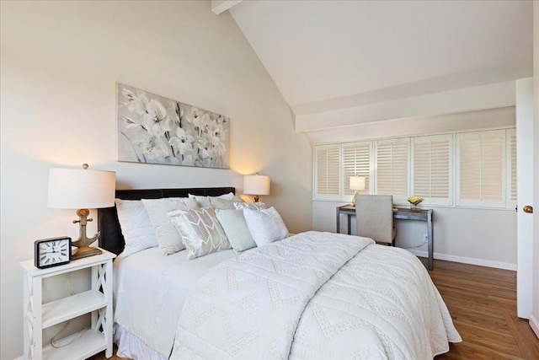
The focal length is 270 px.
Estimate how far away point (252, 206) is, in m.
2.523
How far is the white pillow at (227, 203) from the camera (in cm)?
253.1
